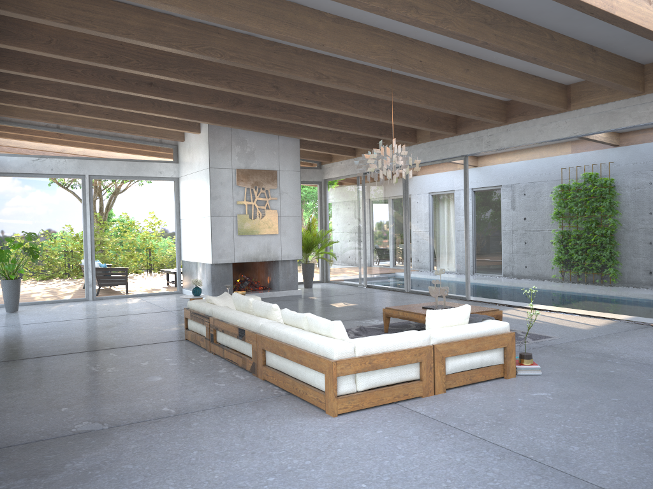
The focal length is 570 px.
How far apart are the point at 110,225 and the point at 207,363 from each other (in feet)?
24.2

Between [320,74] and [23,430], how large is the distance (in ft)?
18.3

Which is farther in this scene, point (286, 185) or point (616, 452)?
point (286, 185)

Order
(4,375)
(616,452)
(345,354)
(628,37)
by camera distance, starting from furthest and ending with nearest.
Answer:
(628,37) → (4,375) → (345,354) → (616,452)

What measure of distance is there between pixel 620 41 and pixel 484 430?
211 inches

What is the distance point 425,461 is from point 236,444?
1.23 meters

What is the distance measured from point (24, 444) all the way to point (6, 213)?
8.88 m

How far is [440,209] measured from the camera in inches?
445

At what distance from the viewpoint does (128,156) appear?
12.5 m

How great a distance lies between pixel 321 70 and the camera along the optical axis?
25.3 feet

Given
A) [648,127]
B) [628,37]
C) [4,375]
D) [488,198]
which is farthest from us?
[488,198]

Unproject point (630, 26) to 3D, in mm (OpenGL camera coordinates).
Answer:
(2956, 2120, -5490)

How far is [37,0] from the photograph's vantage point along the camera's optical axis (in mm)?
5956

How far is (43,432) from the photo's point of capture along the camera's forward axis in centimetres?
401

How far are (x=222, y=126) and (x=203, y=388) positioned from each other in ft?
22.4

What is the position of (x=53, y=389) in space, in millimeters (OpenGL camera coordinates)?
(-2472, -1318, -5115)

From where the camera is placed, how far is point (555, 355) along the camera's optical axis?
6029 millimetres

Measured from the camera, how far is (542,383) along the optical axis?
497 centimetres

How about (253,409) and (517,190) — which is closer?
(253,409)

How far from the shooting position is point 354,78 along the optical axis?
8.00 meters

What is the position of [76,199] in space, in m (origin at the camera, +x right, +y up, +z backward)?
(-5.29, 0.95, -11.96)

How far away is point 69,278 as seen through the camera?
11905 millimetres

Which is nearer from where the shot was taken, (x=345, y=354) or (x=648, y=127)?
(x=345, y=354)
